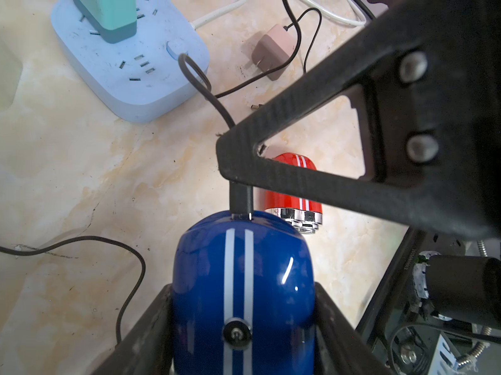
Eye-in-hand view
<question>If the black plug slid steadily leftward across the picture while the teal adapter near (107,19) stayed put, would their side-to-side gap shrink at first?</question>
<answer>yes</answer>
<question>If I poke the blue power strip on its right side, will it slide toward the centre of the photo?</question>
<answer>no</answer>
<question>To shift a zoomed-in viewing window from the teal adapter near (107,19) over to the black plug, would the window move left or right?</question>
<answer>right</answer>
<question>Suppose a laser rangefinder on the camera measures both. Which reflection returns later, the blue power strip or the blue electric shaver?</question>
<answer>the blue power strip</answer>
<question>If the pink adapter near (273,52) were stacked directly on top of the blue power strip, which way would the pink adapter near (273,52) have to shift sideways in the image: left or right?</question>
<answer>left</answer>
<question>If detections are sorted by top-left-origin y in descending order, which comes first, the blue electric shaver or the teal adapter near (107,19)?</question>
<answer>the blue electric shaver</answer>
